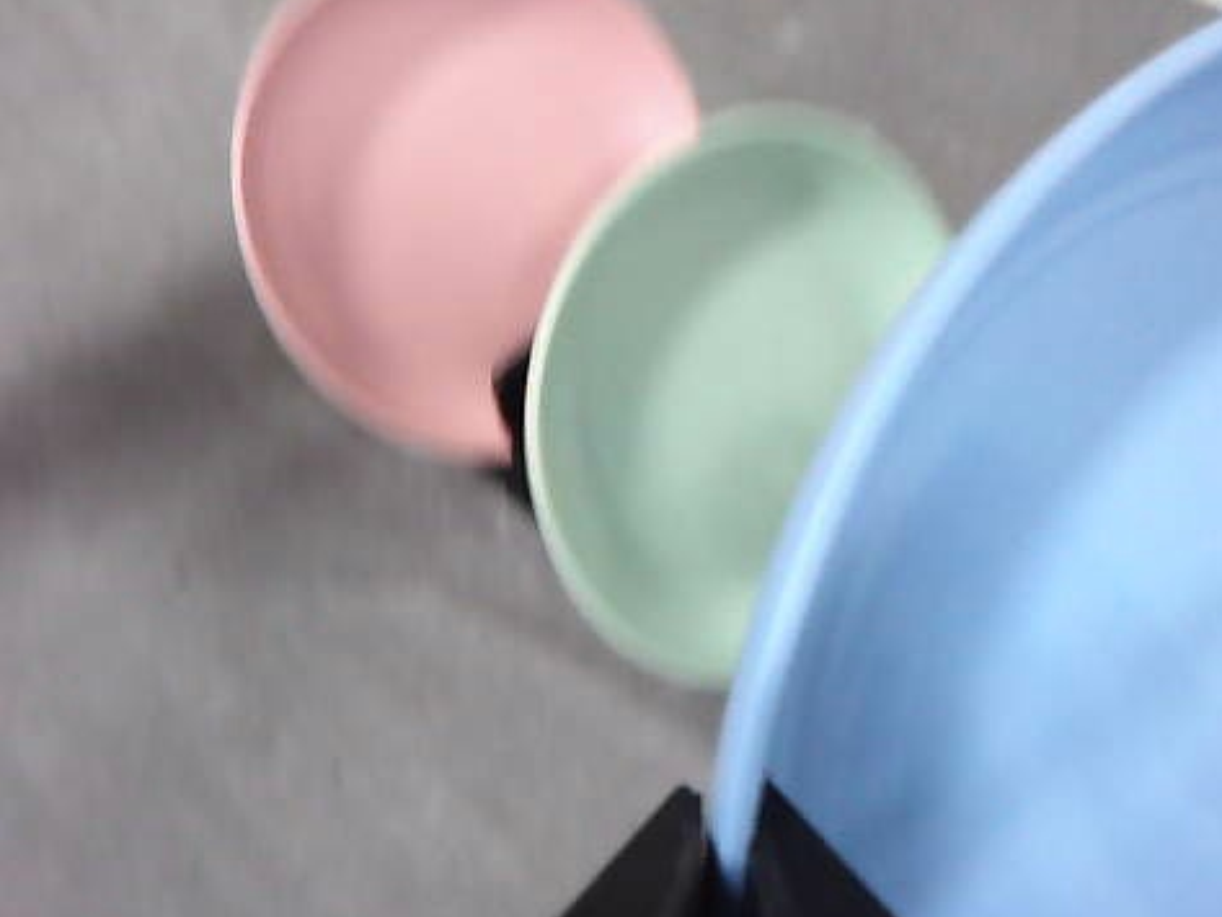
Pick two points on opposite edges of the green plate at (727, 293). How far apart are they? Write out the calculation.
Actual size ~ 18.6 cm
Opposite edges: (579, 604), (824, 115)
Size in the image = sqrt((824 - 579)**2 + (604 - 115)**2) = 547 px
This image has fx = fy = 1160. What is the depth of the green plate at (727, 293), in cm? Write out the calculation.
Depth = focal length * actual size / size in the image = 1160 * 18.6 / 547 = 39.4 cm
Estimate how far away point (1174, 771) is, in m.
0.177
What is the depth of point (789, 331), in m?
0.428
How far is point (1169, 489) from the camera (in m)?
0.168
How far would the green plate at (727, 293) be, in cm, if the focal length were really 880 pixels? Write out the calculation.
Depth = focal length * actual size / size in the image = 880 * 18.6 / 547 = 29.9 cm
